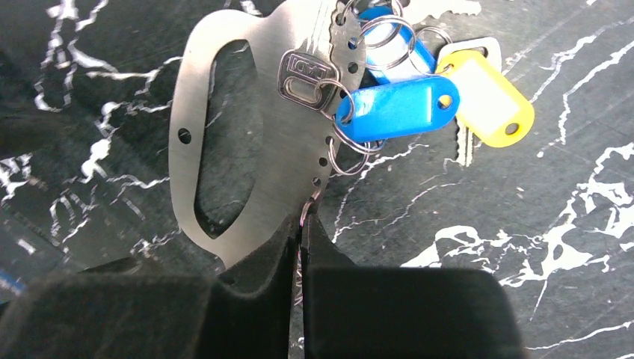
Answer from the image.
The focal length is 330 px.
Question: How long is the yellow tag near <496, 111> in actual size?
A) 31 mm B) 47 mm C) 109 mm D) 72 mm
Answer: B

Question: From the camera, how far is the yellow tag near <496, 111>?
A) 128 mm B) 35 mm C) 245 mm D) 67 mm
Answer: A

